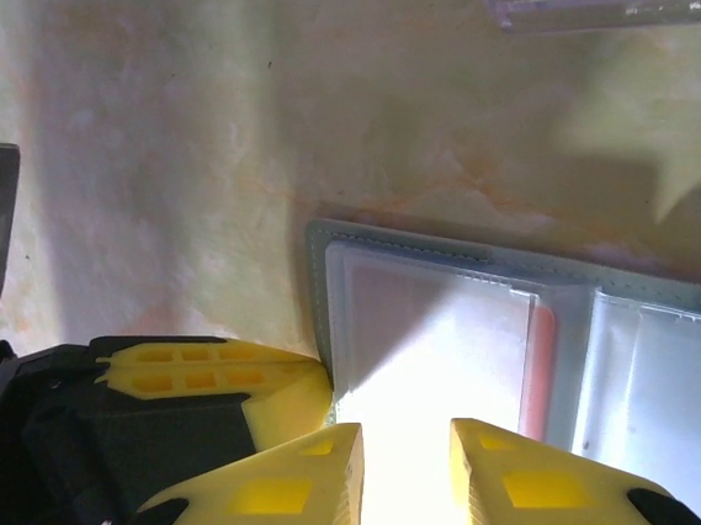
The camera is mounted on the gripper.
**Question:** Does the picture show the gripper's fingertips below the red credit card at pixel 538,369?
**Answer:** Yes

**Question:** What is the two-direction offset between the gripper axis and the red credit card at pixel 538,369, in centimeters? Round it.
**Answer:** Right 3 centimetres; up 0 centimetres

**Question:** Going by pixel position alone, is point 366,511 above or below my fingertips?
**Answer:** Below

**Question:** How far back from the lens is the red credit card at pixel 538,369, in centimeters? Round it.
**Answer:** 11 centimetres

